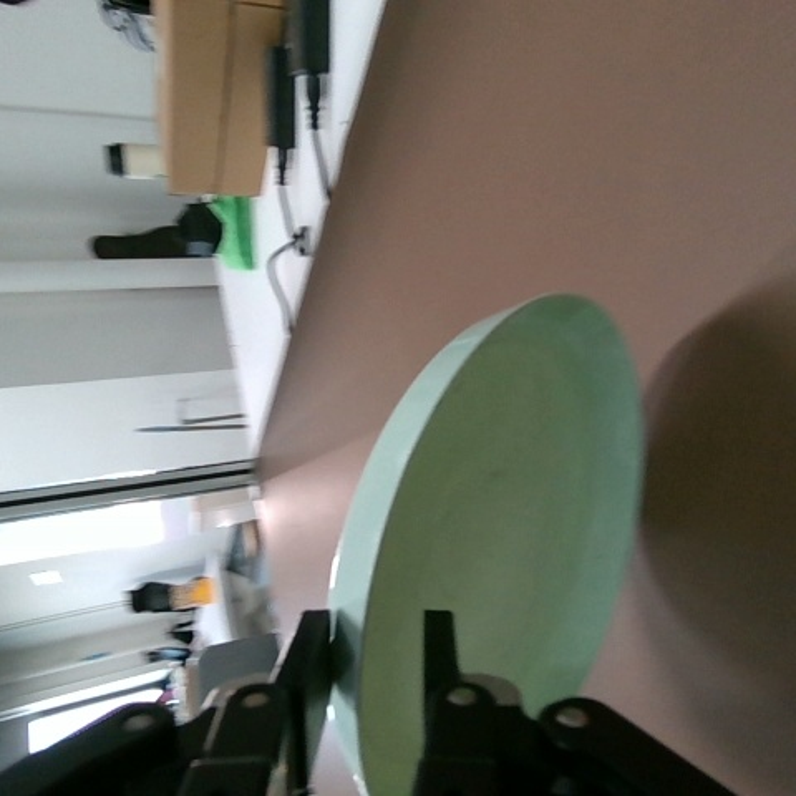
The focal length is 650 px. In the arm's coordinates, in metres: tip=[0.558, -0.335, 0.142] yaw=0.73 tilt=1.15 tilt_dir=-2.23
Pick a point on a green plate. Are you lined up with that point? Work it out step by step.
Green plate: at (511, 499)
Going straight down, the gripper lands at: (377, 647)
Offset right in the image ≈ -0.036 m, ignoring height (the point only appears right of the landing spot because of the viewpoint)
Offset up in the image ≈ 0.016 m
Image right, in the arm's axes = (cos(yaw), sin(yaw)) = (cos(0.73), sin(0.73)) = (0.745, 0.667)
Image up, in the arm's axes = (-sin(yaw), cos(yaw)) = (-0.667, 0.745)
Move = offset right × image right + offset up × image up = -0.036 × (0.745, 0.667) + 0.016 × (-0.667, 0.745) = (-0.037, -0.012) m
Goal = tip + move = (0.558, -0.335) + (-0.037, -0.012) = (0.521, -0.347) m
Distance to move = √((-0.037)² + (-0.012)²) = 0.039 m
Lined up (within 0.02 m)? 0.039 ≥ 0.02, so no
